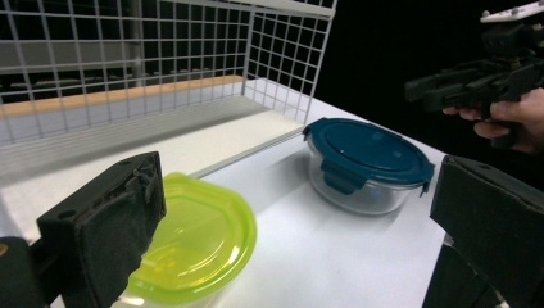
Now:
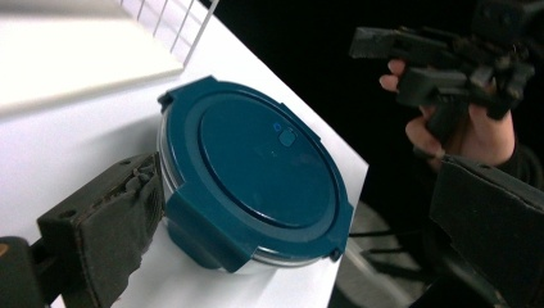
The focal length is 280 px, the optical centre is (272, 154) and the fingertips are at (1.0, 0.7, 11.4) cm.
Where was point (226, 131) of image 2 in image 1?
[341, 136]
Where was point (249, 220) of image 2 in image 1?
[366, 167]
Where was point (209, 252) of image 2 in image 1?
[345, 181]
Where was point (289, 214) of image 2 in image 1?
[389, 165]
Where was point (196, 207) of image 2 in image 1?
[337, 161]
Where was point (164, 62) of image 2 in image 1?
[294, 125]
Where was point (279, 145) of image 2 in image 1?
[372, 140]
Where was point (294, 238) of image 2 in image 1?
[395, 173]
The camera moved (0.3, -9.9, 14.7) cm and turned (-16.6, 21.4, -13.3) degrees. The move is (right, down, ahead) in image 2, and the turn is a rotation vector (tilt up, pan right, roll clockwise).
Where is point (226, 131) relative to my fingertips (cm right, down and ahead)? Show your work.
Same point in image 1: (341, 136)
Lens distortion: small
Corrected for the turn = (341, 136) rotated by (16.6, -21.4, 13.3) degrees = (248, 57)
Shift in y = 57 - 131 = -74 px
Pixels from centre = 57 - 154 = -97 px
Depth = (focal length × move down - pixels from centre × move ahead) / shift = (280 × (-9.9) - (-97) × 14.7) / (-74) = (-2772 - (-1425.9)) / (-74) = -1346.1 / (-74) = 18.2 cm
Right of the camera = (x - centre x) × depth / focal length = (226 - 272) × 18.2 / 280 = -3.0 cm
Down from the camera = (y - centre y) × depth / focal length = (131 - 154) × 18.2 / 280 = -1.5 cm
Offset = (right, down, depth) - fingertips = (-3.0, -1.5, 18.2) - (1.0, 0.7, 11.4) = (-4.0, -2.2, 6.8) cm
Between the fingers? no
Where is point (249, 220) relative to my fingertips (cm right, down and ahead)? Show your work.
Same point in image 1: (366, 167)
Lens distortion: small
Corrected for the turn = (366, 167) rotated by (16.6, -21.4, 13.3) degrees = (263, 95)
Shift in y = 95 - 220 = -125 px
Pixels from centre = 95 - 154 = -59 px
Depth = (focal length × move down - pixels from centre × move ahead) / shift = (280 × (-9.9) - (-59) × 14.7) / (-125) = (-2772 - (-867.3)) / (-125) = -1904.7 / (-125) = 15.2 cm
Right of the camera = (x - centre x) × depth / focal length = (249 - 272) × 15.2 / 280 = -1.2 cm
Down from the camera = (y - centre y) × depth / focal length = (220 - 154) × 15.2 / 280 = 3.6 cm
Offset = (right, down, depth) - fingertips = (-1.2, 3.6, 15.2) - (1.0, 0.7, 11.4) = (-2.2, 2.9, 3.8) cm
Between the fingers? no
